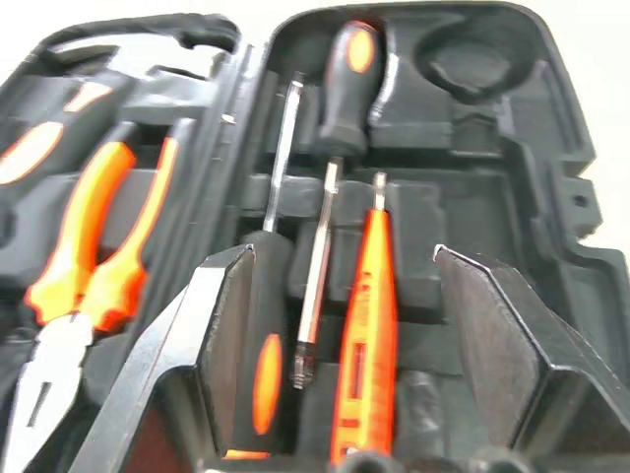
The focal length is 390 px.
Tell me: the spot at pixel (177, 154) or the small slim orange screwdriver seen at (366, 326), which is nearer the camera?
A) the spot at pixel (177, 154)
B) the small slim orange screwdriver seen at (366, 326)
Answer: B) the small slim orange screwdriver seen at (366, 326)
Estimate how far from the lens the spot at pixel (327, 248) is.
A) 6.8 cm
B) 14.8 cm
C) 32.2 cm
Answer: B) 14.8 cm
How far is the spot at pixel (406, 424) from where the picture was taken?
A) 12.0 cm
B) 25.5 cm
C) 54.4 cm
Answer: A) 12.0 cm
Depth to the spot at pixel (508, 20), please.
A) 156.1 cm
B) 18.6 cm
C) 37.8 cm
D) 76.8 cm
Answer: B) 18.6 cm
What's the range from the camera to the spot at pixel (188, 218)?
A) 7.1 cm
B) 32.2 cm
C) 15.1 cm
D) 68.5 cm
Answer: C) 15.1 cm
Estimate the camera's range to the spot at pixel (439, 400).
A) 7.0 cm
B) 4.1 cm
C) 12.0 cm
D) 2.4 cm
Answer: C) 12.0 cm
For this image, determine the depth of the spot at pixel (564, 149).
A) 7.0 cm
B) 1.6 cm
C) 3.3 cm
D) 14.7 cm
Answer: D) 14.7 cm
